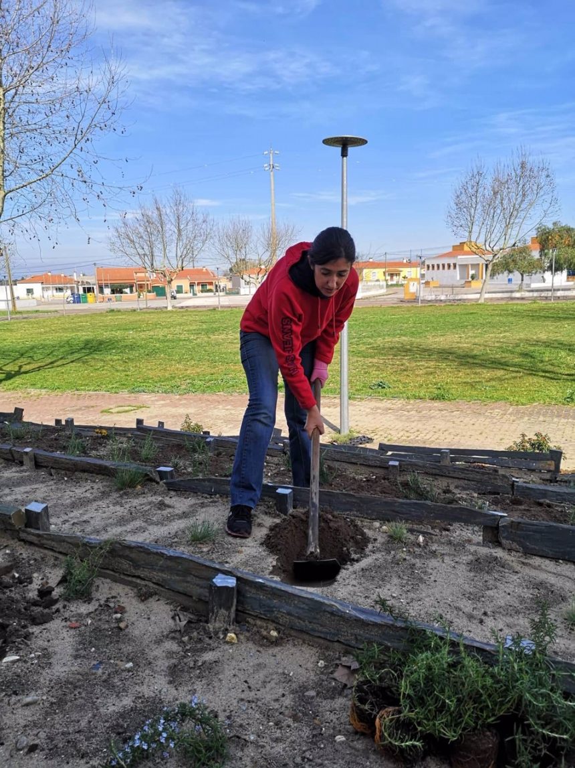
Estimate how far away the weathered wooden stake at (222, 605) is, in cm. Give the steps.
Edge pixels: (224, 573), (220, 630)
Real size across the view ≈ 22.8 cm
Apparent size = √((224 - 220)² + (630 - 573)²) = 57 px
Focal length ≈ 630 px
Distance = focal length × real size / apparent size = 630 × 22.8 / 57 = 252.0 cm
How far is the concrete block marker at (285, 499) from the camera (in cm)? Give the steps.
Edge pixels: (284, 487), (284, 515)
Real size across the view ≈ 16.3 cm
Apparent size = 515 - 487 = 28 px
Distance = focal length × real size / apparent size = 630 × 16.3 / 28 = 366.8 cm
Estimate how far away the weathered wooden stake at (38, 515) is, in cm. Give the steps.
Edge pixels: (37, 502), (37, 530)
Real size across the view ≈ 14.9 cm
Apparent size = 530 - 502 = 28 px
Distance = focal length × real size / apparent size = 630 × 14.9 / 28 = 335.2 cm
